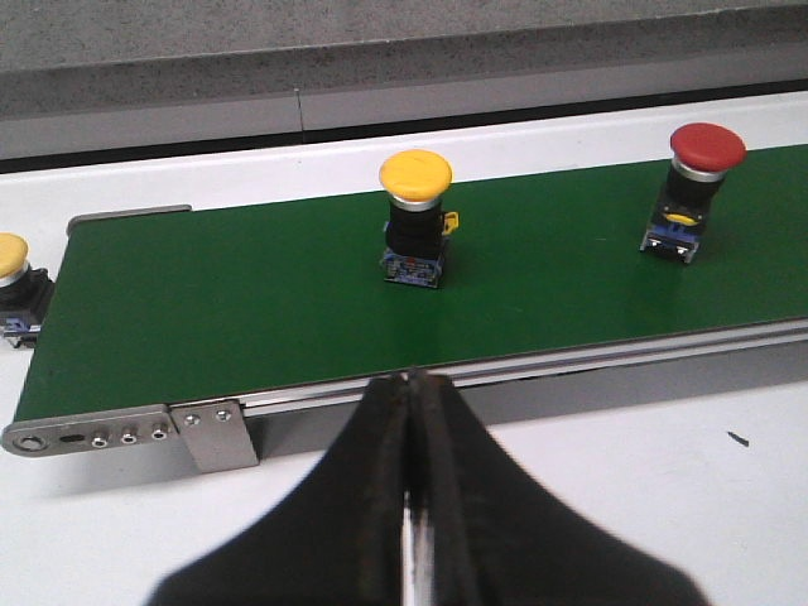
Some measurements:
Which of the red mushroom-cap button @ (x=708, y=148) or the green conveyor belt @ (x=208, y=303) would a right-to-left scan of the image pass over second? the green conveyor belt
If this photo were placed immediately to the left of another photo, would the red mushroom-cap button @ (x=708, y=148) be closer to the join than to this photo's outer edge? yes
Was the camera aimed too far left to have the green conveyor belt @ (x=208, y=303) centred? no
